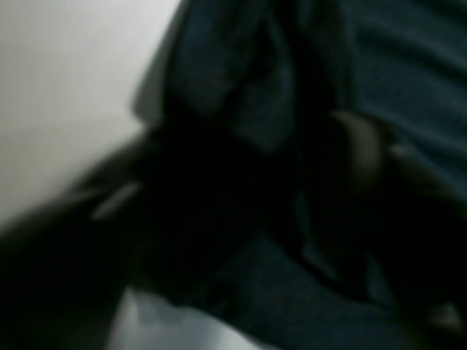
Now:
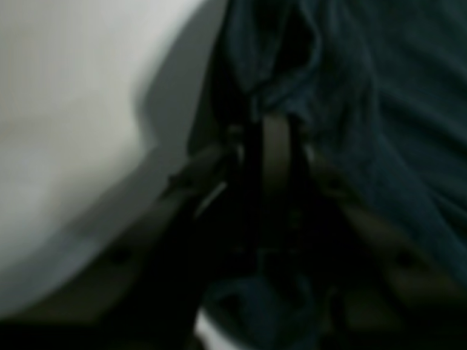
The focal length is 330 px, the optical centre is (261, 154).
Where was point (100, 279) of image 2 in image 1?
on the gripper
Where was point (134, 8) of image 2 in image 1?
out of view
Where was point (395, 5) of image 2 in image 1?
out of view
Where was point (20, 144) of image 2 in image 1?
out of view
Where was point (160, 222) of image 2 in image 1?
on the gripper
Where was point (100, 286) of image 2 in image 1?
on the gripper
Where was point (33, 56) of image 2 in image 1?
out of view
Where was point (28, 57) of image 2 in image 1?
out of view
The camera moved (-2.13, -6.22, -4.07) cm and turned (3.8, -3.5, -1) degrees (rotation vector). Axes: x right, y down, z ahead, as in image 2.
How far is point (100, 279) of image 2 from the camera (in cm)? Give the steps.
Match in image 1: it moves with the camera, so can't triangulate
Depth by eye ≈ 5.8 cm
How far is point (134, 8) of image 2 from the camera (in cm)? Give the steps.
Match in image 1: out of view, so can't triangulate
Depth by eye ≈ 12.5 cm
